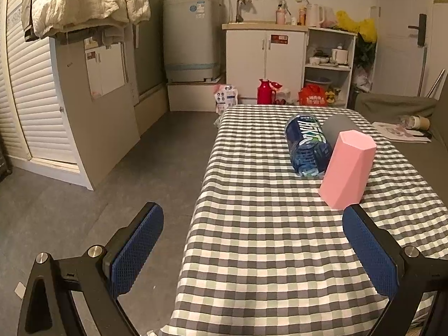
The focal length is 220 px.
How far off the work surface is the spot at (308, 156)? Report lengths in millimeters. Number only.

39

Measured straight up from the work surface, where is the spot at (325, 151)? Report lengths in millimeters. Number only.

46

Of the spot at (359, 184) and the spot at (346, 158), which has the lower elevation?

spot at (359, 184)

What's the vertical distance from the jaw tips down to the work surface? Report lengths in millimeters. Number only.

116

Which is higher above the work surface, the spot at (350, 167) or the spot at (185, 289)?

spot at (350, 167)

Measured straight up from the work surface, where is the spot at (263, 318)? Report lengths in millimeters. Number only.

0

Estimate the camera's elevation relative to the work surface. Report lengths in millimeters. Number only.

210

